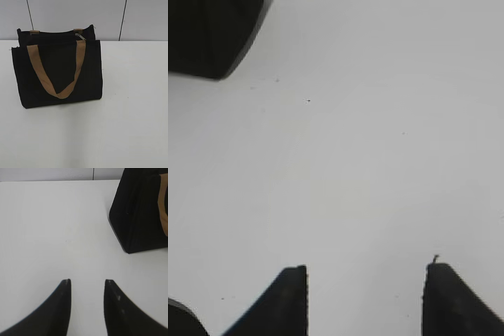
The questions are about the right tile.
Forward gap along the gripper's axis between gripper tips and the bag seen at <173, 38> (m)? roughly 0.345 metres
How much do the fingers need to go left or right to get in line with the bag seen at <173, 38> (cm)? 16.7 centimetres left
